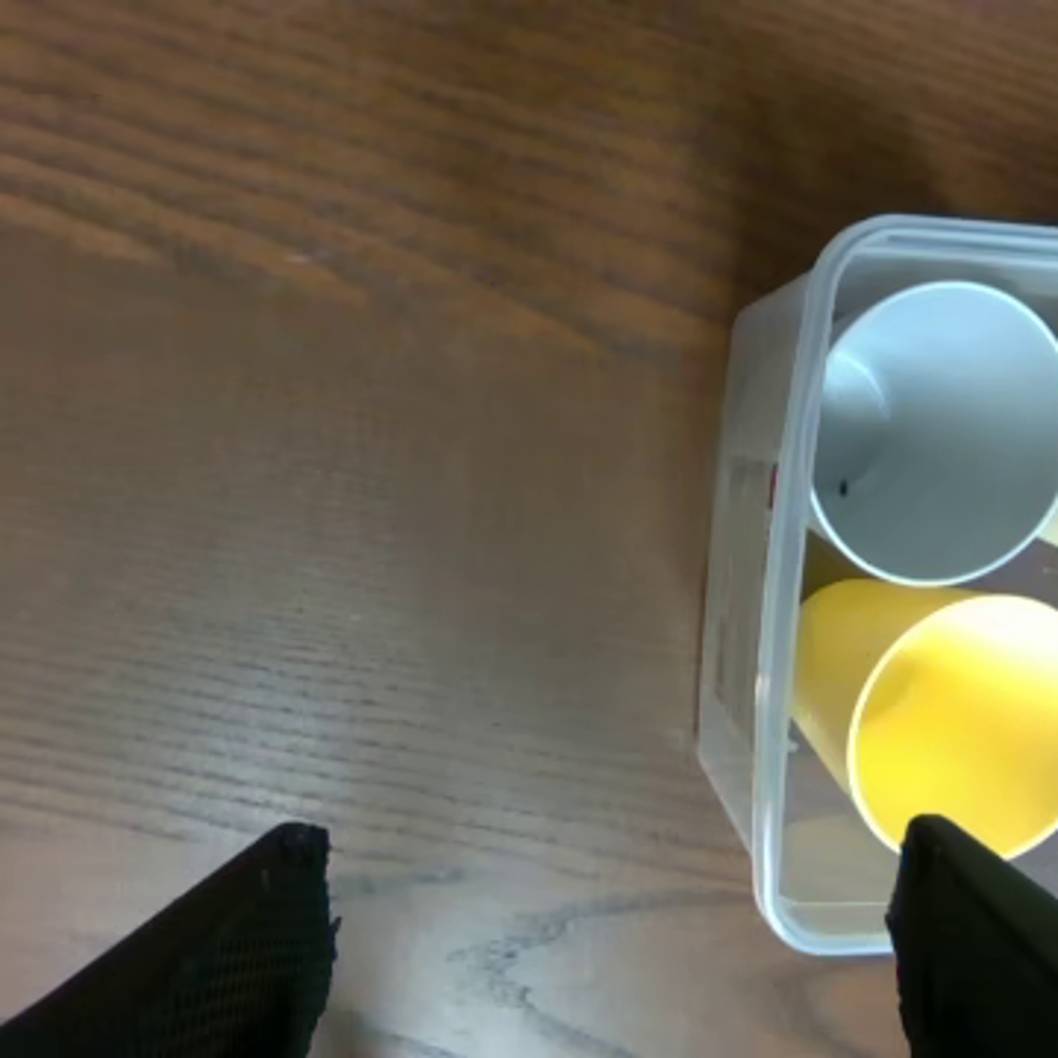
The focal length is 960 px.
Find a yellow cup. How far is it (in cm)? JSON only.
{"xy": [947, 677], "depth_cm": 30.6}
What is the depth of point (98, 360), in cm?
28.6
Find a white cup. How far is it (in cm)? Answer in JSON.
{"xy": [947, 401], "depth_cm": 29.0}
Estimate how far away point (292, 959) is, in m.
0.09
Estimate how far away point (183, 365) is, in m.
0.29
